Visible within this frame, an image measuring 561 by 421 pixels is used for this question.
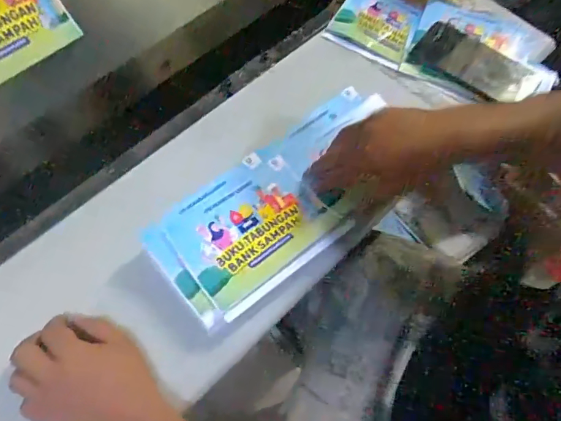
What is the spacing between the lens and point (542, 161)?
0.441m

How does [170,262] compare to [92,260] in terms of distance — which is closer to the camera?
[170,262]

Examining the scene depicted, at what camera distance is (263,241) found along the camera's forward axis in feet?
1.544

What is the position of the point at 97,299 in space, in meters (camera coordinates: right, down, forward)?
(-0.205, 0.100, 0.509)

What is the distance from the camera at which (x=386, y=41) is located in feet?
2.075

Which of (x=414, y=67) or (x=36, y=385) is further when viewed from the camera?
(x=414, y=67)

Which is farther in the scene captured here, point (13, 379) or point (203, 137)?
point (203, 137)

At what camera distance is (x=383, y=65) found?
61.8 centimetres

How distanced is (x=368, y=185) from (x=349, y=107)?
0.118 metres

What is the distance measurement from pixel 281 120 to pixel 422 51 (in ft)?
0.714

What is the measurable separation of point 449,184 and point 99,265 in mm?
398

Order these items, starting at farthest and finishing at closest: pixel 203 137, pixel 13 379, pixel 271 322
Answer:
pixel 203 137 > pixel 271 322 > pixel 13 379

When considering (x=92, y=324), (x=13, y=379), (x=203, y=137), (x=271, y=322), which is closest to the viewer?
(x=13, y=379)

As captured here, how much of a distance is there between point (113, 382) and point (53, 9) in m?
0.379

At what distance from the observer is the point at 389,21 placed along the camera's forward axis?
0.643 meters

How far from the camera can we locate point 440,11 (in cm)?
65.1

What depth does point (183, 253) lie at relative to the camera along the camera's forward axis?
1.498 feet

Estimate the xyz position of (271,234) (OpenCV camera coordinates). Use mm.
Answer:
(-9, 25, 474)

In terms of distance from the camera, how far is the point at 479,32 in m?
0.635

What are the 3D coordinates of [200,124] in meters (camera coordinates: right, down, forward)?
(-0.101, -0.109, 0.574)

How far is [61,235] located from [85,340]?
0.144m

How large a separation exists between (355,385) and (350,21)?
19.05 inches

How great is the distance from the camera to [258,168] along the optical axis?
1.634 ft
